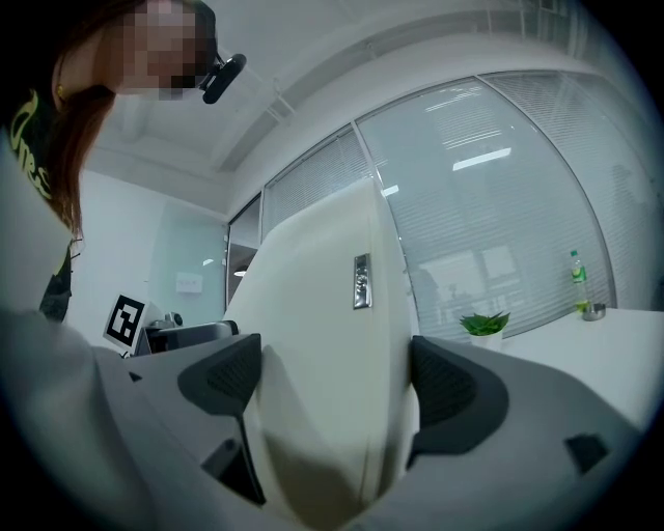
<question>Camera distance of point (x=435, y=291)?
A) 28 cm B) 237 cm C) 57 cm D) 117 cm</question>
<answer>C</answer>
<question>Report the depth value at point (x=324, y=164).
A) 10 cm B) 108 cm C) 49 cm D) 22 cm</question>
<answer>B</answer>
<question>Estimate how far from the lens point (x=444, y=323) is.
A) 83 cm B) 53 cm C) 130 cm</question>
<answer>B</answer>
